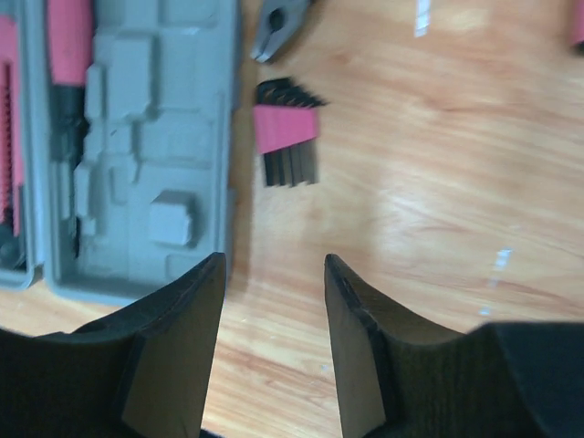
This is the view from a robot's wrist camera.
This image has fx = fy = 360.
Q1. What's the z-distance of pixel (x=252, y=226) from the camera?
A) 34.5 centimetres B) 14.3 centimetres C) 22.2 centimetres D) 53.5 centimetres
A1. C)

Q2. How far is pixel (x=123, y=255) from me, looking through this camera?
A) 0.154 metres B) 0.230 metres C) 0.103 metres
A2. B)

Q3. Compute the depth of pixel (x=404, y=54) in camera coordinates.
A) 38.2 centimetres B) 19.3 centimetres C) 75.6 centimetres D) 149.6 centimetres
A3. B)

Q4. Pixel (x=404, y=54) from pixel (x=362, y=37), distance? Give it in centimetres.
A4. 2.5 centimetres

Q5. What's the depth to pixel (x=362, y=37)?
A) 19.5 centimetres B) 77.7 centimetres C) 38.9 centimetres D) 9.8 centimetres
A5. A)

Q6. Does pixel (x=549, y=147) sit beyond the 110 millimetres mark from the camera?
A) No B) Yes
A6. B)

